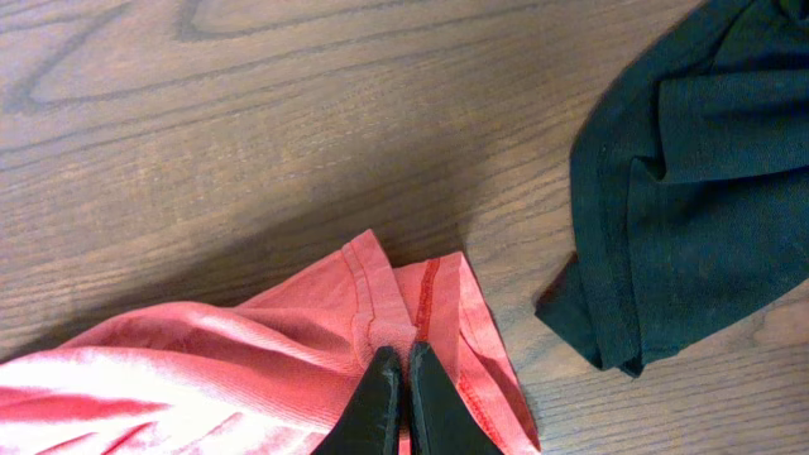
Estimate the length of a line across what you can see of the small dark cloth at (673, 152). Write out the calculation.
Physical size ~ 16.4 cm
Edges: (673, 30), (673, 354)
Size in pixels = 354 - 30 = 324 px
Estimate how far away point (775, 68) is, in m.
0.197
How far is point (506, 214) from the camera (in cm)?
22.6
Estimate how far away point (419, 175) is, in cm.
23.6
